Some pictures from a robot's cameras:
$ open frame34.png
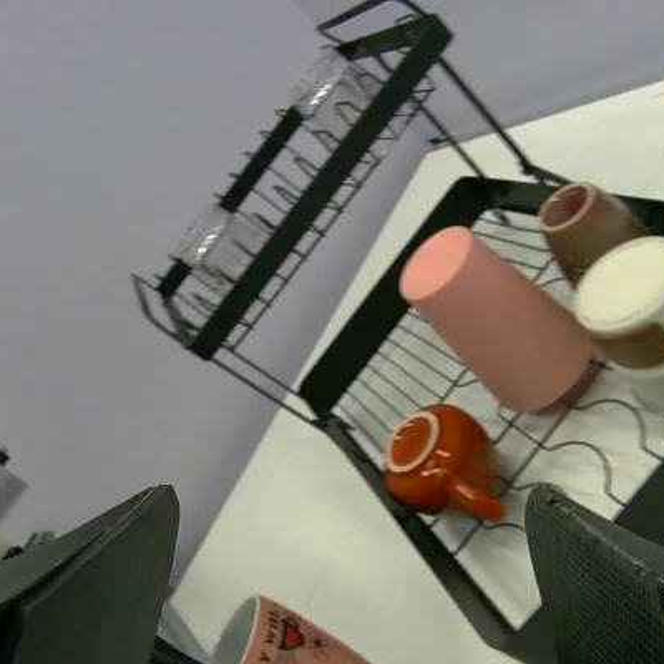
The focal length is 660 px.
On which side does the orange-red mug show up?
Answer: right
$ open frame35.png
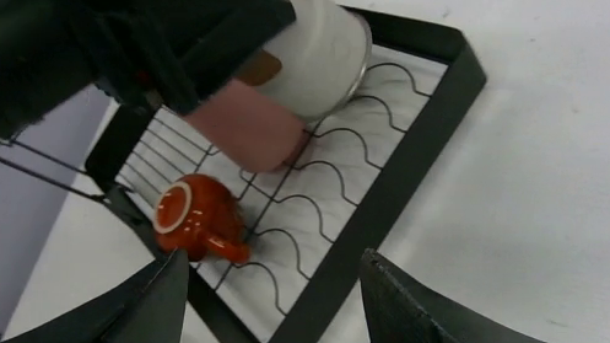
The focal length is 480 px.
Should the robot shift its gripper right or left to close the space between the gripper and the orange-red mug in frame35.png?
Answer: left
